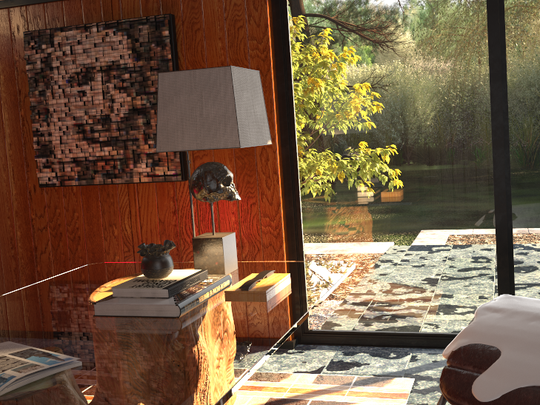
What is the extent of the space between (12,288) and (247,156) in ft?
5.59

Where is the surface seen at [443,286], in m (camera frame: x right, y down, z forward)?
(0.87, 0.42, 3.24)

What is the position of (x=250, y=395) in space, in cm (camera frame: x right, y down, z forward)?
(-8, 84, 289)

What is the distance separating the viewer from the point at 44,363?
1.51 metres

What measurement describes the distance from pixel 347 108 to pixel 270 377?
1363 millimetres

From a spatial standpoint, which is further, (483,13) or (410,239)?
(410,239)

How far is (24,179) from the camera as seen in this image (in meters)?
3.90

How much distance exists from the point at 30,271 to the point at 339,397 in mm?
2112

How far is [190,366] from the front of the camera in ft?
4.82

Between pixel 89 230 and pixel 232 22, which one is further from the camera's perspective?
pixel 89 230

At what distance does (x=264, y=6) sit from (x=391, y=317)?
1706 mm

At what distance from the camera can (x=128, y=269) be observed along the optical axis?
8.63ft

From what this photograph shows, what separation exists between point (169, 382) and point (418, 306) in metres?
2.14

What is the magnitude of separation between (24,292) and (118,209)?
137cm

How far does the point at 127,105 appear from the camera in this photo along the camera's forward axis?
355cm

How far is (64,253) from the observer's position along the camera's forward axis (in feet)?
12.7

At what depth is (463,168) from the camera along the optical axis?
3137mm

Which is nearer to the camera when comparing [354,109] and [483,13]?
[483,13]

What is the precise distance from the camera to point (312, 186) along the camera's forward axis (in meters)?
3.41

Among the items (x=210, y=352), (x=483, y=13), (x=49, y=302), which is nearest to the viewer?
(x=210, y=352)

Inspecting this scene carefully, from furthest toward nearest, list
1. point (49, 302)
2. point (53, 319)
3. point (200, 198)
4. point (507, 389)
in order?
point (200, 198) → point (49, 302) → point (53, 319) → point (507, 389)

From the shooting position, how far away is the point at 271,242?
135 inches

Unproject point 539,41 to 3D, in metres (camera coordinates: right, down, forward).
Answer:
(1.26, -0.75, 2.99)
